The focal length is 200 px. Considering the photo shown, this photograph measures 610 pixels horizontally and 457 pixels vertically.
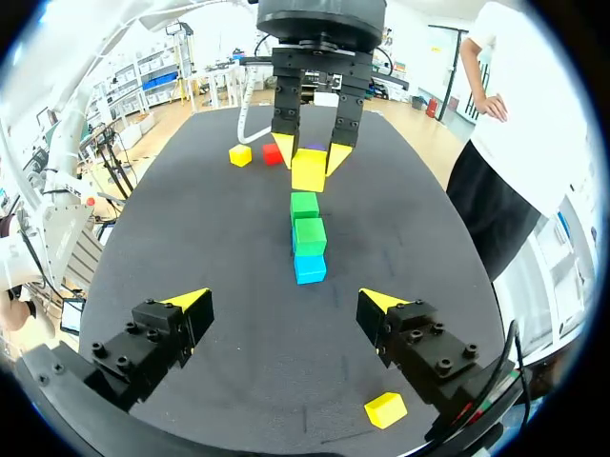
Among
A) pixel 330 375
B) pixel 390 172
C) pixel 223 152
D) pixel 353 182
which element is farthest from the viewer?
pixel 223 152

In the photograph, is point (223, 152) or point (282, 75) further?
point (223, 152)

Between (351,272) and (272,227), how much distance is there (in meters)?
0.12

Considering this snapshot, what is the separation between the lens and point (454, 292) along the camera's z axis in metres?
0.21

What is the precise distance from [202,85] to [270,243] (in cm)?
423.5

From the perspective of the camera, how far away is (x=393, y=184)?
13.73 inches

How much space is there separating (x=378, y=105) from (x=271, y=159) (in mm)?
3592

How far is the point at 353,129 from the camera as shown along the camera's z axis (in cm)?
15.3

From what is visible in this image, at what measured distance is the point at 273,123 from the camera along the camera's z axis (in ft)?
0.52

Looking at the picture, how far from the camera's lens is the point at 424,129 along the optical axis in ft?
8.07

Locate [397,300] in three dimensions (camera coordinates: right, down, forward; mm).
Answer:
(50, 37, 82)

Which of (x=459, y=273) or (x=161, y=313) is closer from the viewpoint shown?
(x=161, y=313)

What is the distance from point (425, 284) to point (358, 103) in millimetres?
237

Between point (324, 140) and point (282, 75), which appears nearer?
point (282, 75)

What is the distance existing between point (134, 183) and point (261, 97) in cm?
241.1

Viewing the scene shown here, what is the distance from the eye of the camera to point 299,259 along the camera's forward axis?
0.711ft

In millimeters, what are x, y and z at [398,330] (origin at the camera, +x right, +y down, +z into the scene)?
(40, 41, 60)

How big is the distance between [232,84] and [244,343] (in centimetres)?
282.6

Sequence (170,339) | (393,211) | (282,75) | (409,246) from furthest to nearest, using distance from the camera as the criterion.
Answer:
1. (393,211)
2. (409,246)
3. (282,75)
4. (170,339)

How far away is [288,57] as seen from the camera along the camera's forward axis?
0.383 ft

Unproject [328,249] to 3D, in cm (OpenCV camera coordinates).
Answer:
(4.6, 3.6, 25.9)

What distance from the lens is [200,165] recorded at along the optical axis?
0.38 metres

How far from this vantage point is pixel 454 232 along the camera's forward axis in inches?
10.91
